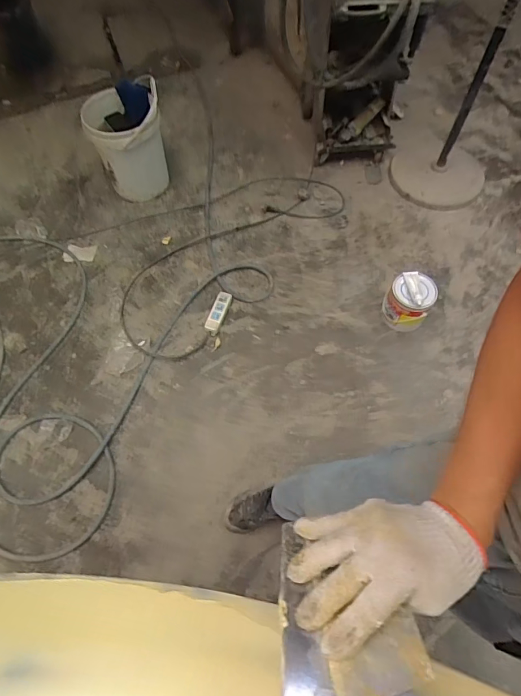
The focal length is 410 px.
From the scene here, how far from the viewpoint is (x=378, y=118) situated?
1.75m

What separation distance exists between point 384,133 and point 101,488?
5.824 ft

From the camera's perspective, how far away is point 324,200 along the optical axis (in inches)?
67.52

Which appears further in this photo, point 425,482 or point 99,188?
point 99,188

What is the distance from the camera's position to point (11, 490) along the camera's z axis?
1.26 metres

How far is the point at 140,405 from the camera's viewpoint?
1.39m

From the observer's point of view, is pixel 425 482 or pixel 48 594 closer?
pixel 48 594

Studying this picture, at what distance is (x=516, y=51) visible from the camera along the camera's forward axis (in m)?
2.02

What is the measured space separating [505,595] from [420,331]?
3.560ft

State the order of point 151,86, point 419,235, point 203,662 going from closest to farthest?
1. point 203,662
2. point 151,86
3. point 419,235

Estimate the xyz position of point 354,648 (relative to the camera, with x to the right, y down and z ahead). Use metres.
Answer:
(0.072, 0.230, 0.315)

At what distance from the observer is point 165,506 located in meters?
1.25

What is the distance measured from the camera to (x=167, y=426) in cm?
136.0

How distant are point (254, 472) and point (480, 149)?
177.8 centimetres

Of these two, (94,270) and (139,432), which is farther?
(94,270)

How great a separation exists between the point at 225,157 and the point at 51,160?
73.2 cm

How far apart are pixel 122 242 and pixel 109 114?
45.6 cm

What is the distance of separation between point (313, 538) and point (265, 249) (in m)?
1.38

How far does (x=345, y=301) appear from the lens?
155.6 centimetres

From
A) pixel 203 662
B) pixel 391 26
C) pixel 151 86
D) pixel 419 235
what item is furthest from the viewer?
pixel 419 235

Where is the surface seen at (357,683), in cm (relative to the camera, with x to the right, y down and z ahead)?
(7.3, 25.1, 30.9)

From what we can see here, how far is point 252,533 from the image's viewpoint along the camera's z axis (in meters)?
1.21

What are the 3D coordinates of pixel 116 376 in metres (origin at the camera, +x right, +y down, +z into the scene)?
(-0.495, 0.098, 1.417)
